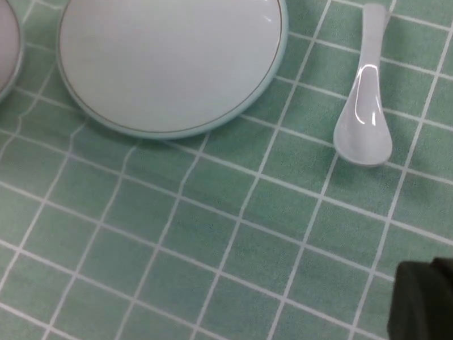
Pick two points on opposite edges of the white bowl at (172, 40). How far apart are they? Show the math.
Actual size ≈ 17.8 cm
Edge pixels: (59, 45), (285, 45)
Size in pixels = 285 − 59 = 226 px
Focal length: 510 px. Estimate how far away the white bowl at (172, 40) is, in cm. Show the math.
Distance from the camera = focal length × actual size ÷ size in pixels = 510 × 17.8 ÷ 226 = 40.2 cm
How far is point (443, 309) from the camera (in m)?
0.090
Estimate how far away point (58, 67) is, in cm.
39.9
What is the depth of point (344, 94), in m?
0.388
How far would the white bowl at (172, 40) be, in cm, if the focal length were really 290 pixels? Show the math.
Distance from the camera = focal length × actual size ÷ size in pixels = 290 × 17.8 ÷ 226 = 22.8 cm
